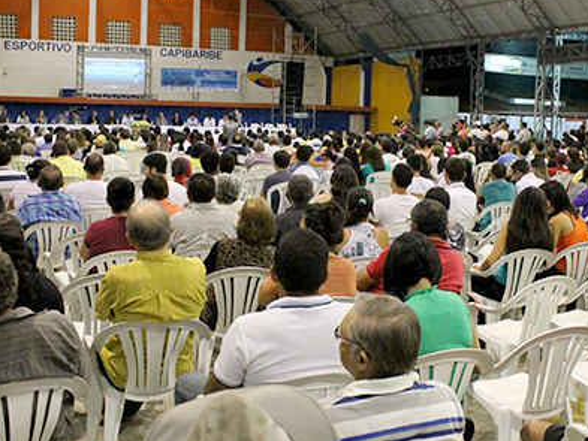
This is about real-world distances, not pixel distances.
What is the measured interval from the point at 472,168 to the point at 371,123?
19179 mm

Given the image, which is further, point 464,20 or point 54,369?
point 464,20

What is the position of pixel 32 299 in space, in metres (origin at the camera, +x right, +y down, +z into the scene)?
(-0.99, 0.30, 2.82)

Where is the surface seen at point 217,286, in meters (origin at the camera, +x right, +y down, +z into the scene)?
(-0.37, 0.32, 3.59)

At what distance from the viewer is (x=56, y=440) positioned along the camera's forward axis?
97.2 inches

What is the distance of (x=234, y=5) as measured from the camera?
2728cm

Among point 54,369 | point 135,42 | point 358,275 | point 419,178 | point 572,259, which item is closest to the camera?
point 54,369

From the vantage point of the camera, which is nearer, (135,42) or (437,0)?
(437,0)

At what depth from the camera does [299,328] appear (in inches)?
93.4

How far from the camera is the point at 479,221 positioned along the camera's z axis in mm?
6805

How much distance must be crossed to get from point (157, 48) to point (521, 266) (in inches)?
926

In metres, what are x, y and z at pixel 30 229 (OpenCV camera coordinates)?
(-1.77, 0.06, 5.01)

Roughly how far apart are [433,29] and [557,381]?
21257 mm

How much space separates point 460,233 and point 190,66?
902 inches

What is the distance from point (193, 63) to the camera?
26632 mm

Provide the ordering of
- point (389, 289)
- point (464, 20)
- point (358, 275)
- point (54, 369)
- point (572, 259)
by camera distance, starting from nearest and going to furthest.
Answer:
point (54, 369) < point (389, 289) < point (358, 275) < point (572, 259) < point (464, 20)

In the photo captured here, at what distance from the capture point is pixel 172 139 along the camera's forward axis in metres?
13.0

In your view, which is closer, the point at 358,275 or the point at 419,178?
the point at 358,275

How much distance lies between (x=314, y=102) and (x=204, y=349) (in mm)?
26330

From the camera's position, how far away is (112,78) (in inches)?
990

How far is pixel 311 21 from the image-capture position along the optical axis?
91.0ft

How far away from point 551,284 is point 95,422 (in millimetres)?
2293

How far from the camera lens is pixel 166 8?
26475 mm
